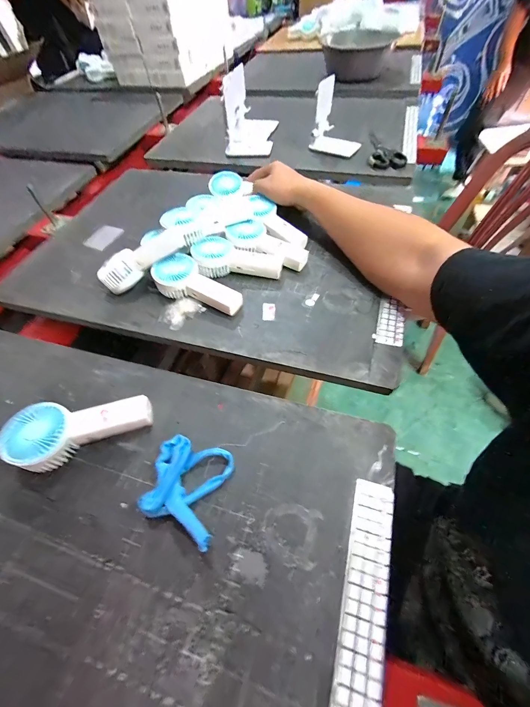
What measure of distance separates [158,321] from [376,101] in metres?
0.947

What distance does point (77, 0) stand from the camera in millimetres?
1172

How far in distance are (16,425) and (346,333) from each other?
38.4 centimetres

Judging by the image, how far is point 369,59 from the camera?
84.9 cm

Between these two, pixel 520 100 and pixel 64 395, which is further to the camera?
pixel 520 100

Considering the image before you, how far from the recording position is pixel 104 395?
35.9 centimetres

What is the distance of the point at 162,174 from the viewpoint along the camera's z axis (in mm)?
659

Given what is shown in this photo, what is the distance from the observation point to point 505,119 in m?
1.608

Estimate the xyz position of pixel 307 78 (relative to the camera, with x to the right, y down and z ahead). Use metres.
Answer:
(0.157, -1.005, 1.054)

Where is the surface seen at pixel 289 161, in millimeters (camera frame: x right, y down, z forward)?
(55, -437, 659)

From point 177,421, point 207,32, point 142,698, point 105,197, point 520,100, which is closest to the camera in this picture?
point 142,698

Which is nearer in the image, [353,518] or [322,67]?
[353,518]

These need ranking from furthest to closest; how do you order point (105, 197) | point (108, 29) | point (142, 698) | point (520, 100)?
1. point (520, 100)
2. point (108, 29)
3. point (105, 197)
4. point (142, 698)

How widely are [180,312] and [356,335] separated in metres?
0.246

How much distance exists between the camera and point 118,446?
31.8 centimetres

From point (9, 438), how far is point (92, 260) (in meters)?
0.340

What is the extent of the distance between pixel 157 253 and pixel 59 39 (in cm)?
159.6

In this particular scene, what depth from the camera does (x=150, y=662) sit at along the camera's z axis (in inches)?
8.73

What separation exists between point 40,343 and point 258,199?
0.404 m

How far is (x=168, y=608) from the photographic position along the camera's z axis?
0.782ft

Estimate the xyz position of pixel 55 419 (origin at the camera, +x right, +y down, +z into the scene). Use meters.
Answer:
(-0.221, 0.070, 0.304)

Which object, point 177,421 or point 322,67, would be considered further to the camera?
point 322,67

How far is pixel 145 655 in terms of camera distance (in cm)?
22.4
